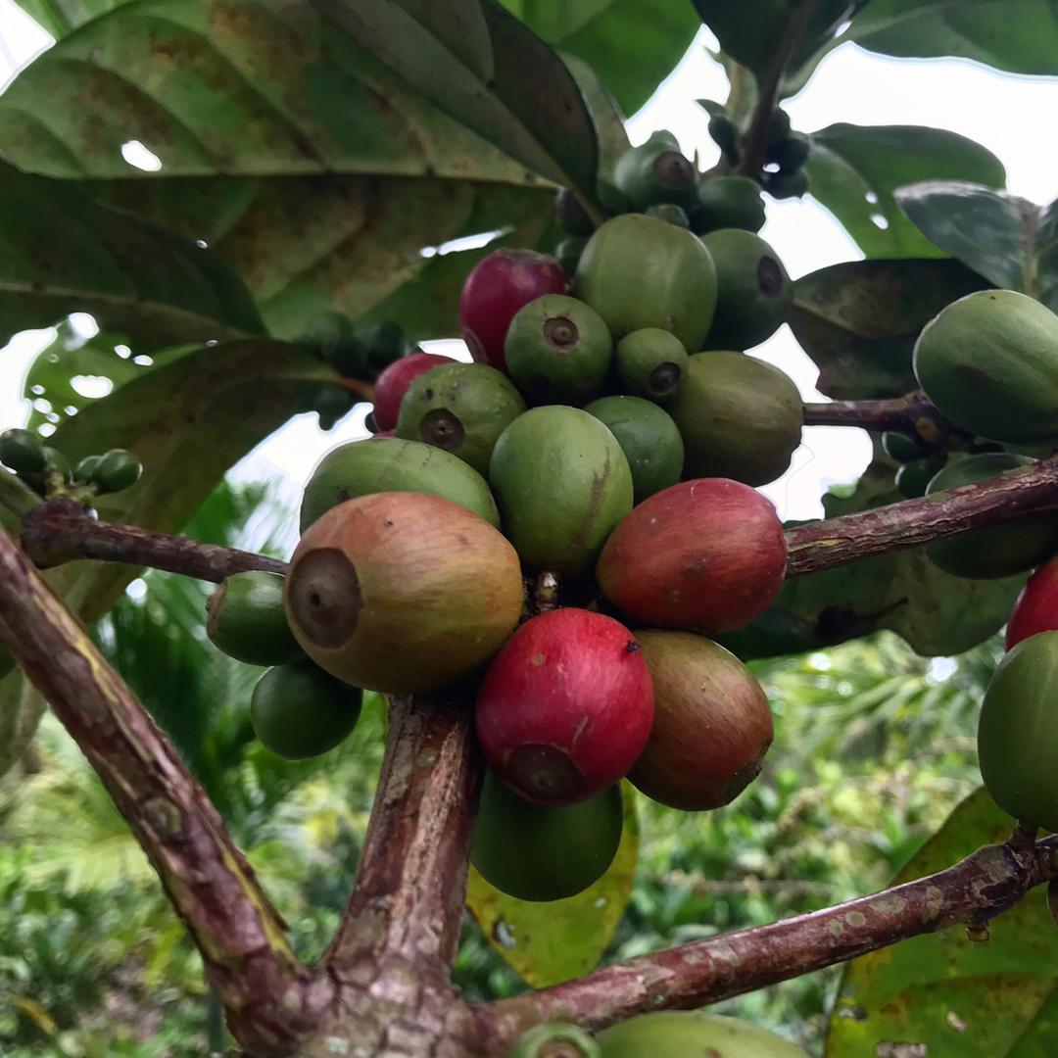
- What's the actual width across the leaf with brown spot at (559, 922)? [cm]
- I'd estimate 2.6 centimeters.
- Give your best guess for how wide the green coffee cherry at (303, 710) is. [cm]
- The green coffee cherry at (303, 710): about 1.2 centimeters.
- What distance is the leaf with brown spot at (559, 922) from the camera at? [cm]
- 23.5 centimeters.
